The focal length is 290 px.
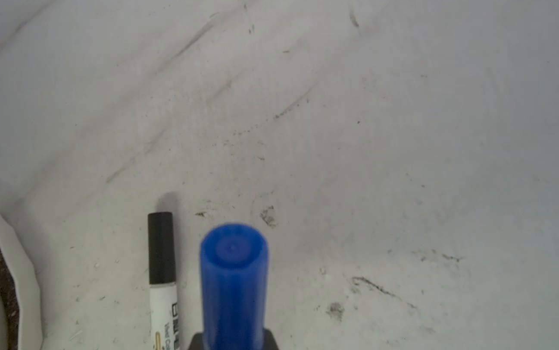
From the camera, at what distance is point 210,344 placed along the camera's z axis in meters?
0.06

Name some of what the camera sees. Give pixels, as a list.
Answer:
- blue-capped white plastic marker pen (232, 287)

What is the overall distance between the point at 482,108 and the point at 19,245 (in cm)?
26.3

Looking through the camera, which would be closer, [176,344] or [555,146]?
[176,344]

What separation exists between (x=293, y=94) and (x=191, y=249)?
100mm

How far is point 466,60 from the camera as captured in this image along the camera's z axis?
183 mm

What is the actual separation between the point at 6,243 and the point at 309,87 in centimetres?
18.1

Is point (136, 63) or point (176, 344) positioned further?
point (136, 63)

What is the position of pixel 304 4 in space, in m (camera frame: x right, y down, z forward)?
(0.013, -0.096, 0.182)

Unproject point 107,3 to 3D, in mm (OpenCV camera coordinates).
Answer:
(-111, -104, 172)

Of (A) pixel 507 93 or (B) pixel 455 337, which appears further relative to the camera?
(A) pixel 507 93

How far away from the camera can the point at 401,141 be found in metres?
0.17

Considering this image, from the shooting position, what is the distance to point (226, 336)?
0.195 ft

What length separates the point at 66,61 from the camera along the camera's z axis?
16.3 cm

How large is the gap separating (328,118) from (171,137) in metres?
0.09

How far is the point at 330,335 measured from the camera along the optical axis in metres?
0.15

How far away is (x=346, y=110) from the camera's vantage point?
0.565 feet

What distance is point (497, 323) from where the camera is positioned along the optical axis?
159mm
